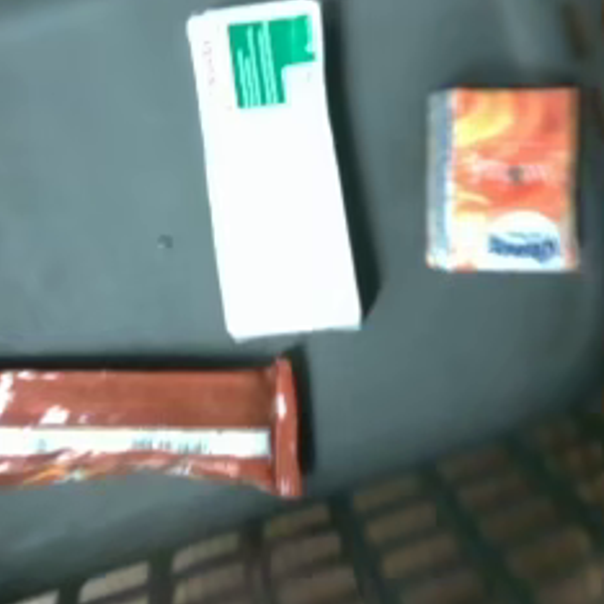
Operator: Judging by the image, how wide do you think the orange-red snack packet located at (504, 127) is? Give it in centimeters.
Robot: 5.6
Operator: Judging by the image, how wide do you think the box located at (256, 45) is? Give it in centimeters.
Robot: 4.8
Operator: What's the real length of the box located at (256, 45), longest dimension? Give it in centimeters.
Robot: 12.5
Operator: At what distance from the camera does the orange-red snack packet located at (504, 127) appear? Give it in centimeters.
Robot: 32.3
